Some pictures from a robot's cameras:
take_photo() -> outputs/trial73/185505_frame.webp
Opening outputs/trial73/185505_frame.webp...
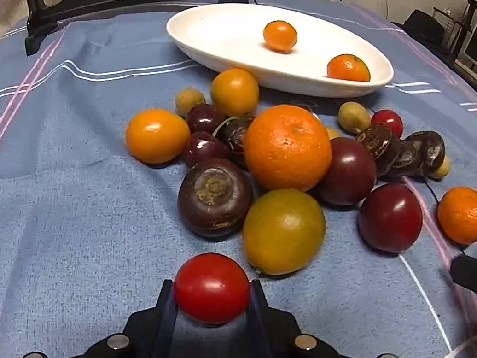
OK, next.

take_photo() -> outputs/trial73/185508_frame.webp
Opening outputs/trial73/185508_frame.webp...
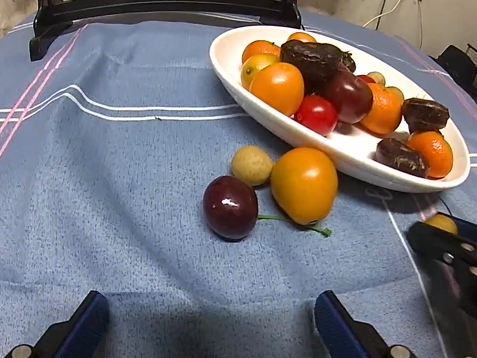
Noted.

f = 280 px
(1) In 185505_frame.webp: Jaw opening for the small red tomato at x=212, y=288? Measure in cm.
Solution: That'd be about 3.0cm.
